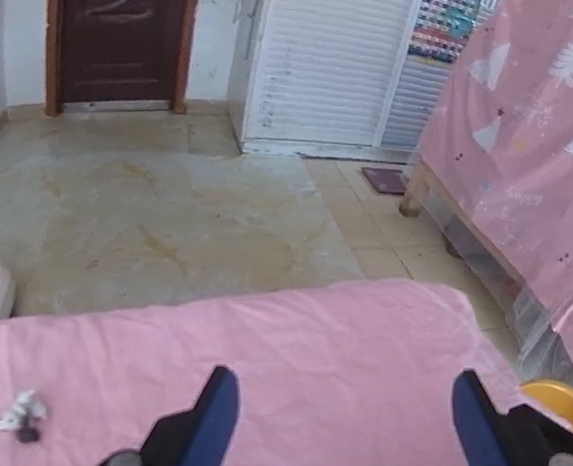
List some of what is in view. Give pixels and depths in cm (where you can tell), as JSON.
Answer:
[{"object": "crumpled white scrap", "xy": [21, 414], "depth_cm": 20.2}, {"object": "pink-covered table", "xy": [353, 352], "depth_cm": 29.0}, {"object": "yellow bin", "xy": [569, 411]}]

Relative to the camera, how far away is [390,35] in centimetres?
205.3

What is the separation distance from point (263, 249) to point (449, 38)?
5.194 feet

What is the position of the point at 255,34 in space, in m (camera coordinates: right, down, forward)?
(-0.170, -0.961, 1.988)

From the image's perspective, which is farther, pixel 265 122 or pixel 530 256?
pixel 265 122

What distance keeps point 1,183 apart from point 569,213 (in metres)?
2.283

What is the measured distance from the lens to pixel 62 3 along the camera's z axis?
2066 mm

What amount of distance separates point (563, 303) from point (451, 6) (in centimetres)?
172.1

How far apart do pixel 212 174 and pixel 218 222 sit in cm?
39.2

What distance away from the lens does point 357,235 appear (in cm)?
180.4

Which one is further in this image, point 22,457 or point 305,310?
point 305,310

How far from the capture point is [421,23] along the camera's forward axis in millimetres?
2073

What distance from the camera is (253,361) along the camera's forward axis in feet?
0.908

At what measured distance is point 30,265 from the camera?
136.1 centimetres

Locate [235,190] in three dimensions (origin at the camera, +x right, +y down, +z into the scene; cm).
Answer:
(-22.8, -19.2, 195.8)

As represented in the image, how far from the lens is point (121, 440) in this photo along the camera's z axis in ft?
0.703

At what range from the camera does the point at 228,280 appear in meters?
1.468

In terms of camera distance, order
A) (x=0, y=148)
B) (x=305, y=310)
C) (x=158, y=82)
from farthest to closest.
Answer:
1. (x=158, y=82)
2. (x=0, y=148)
3. (x=305, y=310)
